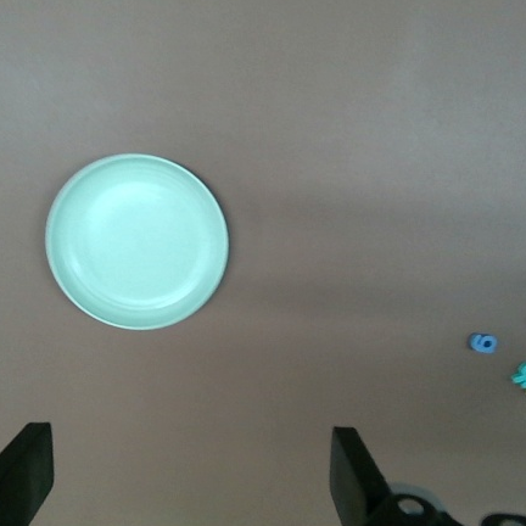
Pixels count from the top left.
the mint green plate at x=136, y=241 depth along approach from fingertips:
393 millimetres.
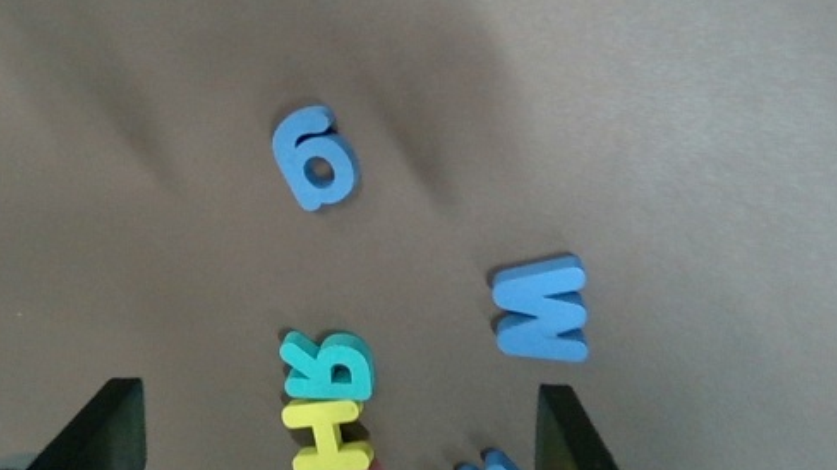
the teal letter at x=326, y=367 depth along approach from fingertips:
85 millimetres.
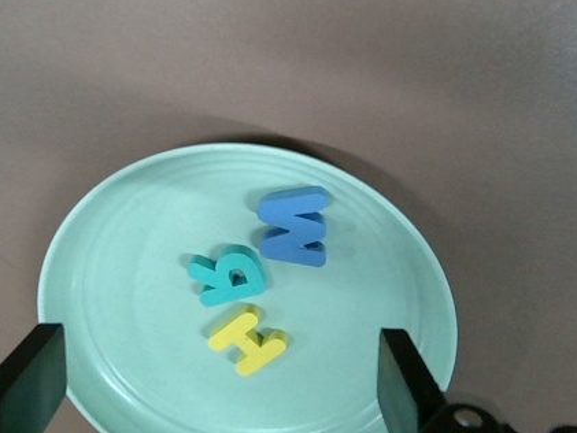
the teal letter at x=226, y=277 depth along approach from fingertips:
96 millimetres.
